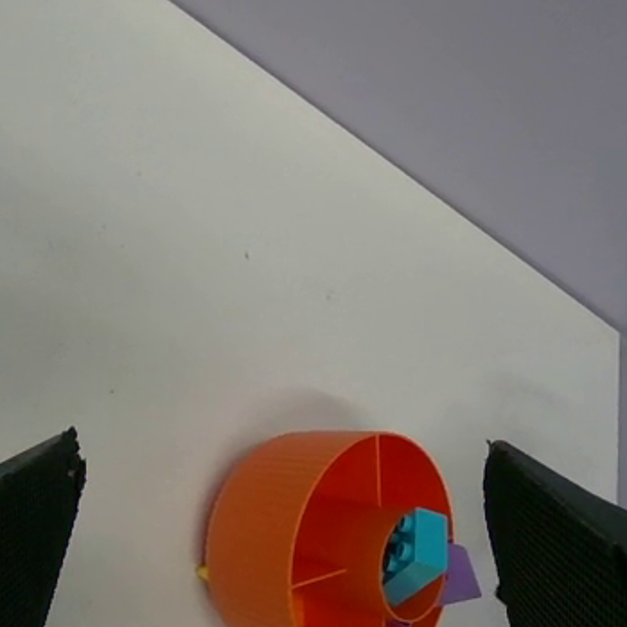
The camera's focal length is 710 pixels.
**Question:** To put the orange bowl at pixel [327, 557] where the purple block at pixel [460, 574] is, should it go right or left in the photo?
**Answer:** right

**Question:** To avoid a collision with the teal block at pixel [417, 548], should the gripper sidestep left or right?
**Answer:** left

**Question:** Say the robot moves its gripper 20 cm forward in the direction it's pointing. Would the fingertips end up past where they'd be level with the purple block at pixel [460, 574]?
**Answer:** Yes.

